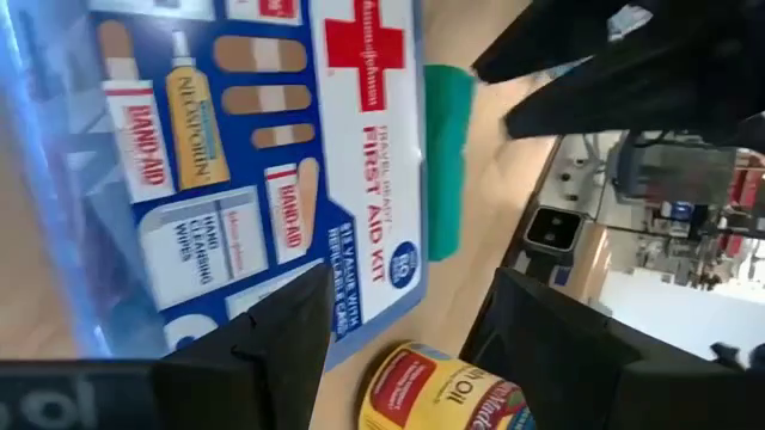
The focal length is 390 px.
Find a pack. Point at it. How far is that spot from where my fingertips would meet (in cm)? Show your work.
Where the fingertips would meet: at (420, 286), depth ≈ 11.0 cm
Pack: at (276, 143), depth ≈ 11.4 cm
Ahead = object depth − fingertip depth = 11.4 − 11.0 = 0.4 cm
Right of the fingertips ≈ -4.2 cm
Down from the fingertips ≈ -4.1 cm
Distance = √(ahead² + right² + down²) = √(0.4² + (-4.2)² + (-4.1)²) = 5.9 cm
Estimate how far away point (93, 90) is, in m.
0.081
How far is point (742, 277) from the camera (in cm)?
265.4
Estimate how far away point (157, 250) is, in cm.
9.3
